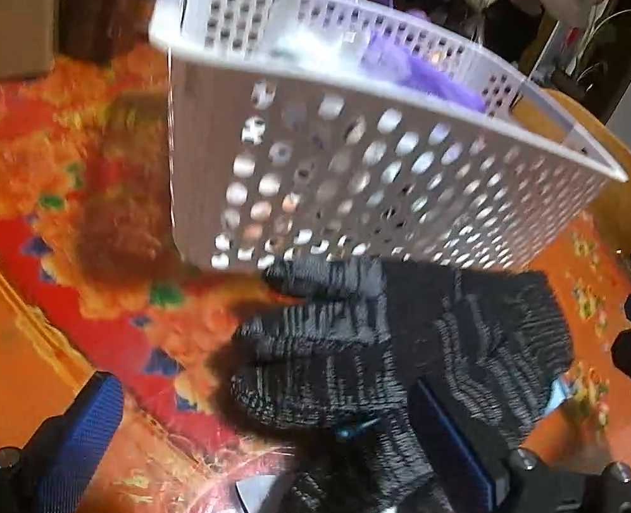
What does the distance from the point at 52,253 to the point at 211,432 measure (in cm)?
12.8

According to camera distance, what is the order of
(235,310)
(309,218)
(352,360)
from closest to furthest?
(352,360)
(309,218)
(235,310)

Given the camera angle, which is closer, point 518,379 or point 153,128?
point 518,379

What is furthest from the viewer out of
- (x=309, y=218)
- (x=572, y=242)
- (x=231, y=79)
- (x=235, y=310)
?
(x=572, y=242)

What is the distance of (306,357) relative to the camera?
145 mm

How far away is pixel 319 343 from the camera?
0.480 feet

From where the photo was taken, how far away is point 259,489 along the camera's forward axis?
0.421ft

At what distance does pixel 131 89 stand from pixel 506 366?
36.1 centimetres

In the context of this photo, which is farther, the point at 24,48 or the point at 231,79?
the point at 24,48

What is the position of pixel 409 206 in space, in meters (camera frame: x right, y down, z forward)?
(0.043, -0.023, 0.171)

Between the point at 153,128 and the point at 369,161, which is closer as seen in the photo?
the point at 369,161

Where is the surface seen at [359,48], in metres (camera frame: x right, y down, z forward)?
(0.030, -0.126, 0.213)

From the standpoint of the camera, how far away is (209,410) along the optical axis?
6.10 inches

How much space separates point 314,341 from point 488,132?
10.9 cm

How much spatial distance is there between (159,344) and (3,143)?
214 millimetres

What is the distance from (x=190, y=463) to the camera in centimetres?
13.6

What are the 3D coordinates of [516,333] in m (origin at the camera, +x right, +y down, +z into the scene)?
(0.099, 0.036, 0.169)

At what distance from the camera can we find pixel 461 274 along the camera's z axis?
0.183 meters

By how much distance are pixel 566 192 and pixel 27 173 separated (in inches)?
13.52

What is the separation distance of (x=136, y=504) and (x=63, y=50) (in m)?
0.445

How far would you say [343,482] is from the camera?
119 millimetres

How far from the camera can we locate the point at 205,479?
0.134m

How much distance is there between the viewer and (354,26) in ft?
0.941
